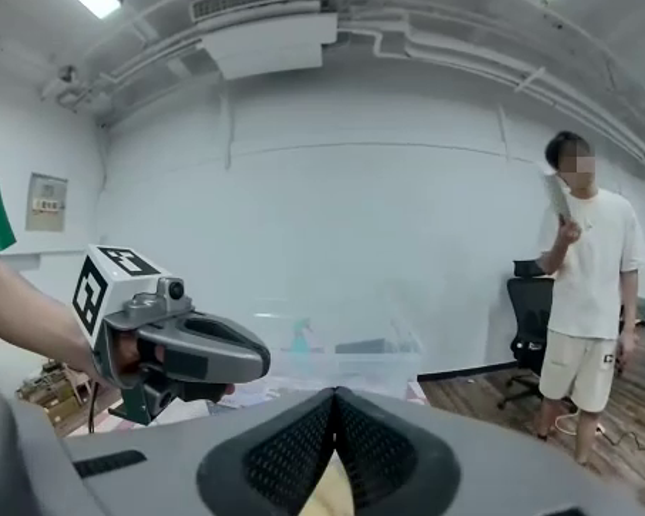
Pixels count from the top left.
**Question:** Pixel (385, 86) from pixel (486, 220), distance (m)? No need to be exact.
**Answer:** 1.5 m.

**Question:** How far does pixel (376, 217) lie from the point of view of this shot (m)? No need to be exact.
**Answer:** 1.7 m.

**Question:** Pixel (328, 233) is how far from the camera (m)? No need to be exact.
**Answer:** 1.7 m.

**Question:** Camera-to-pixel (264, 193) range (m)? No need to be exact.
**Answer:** 1.8 m.

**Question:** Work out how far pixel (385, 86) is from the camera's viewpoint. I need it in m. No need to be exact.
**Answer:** 1.7 m.

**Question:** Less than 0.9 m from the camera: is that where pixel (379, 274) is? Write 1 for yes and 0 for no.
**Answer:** 0

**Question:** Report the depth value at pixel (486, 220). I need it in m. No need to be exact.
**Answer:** 1.6 m.

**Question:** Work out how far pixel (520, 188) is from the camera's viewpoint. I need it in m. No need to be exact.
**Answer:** 1.6 m.

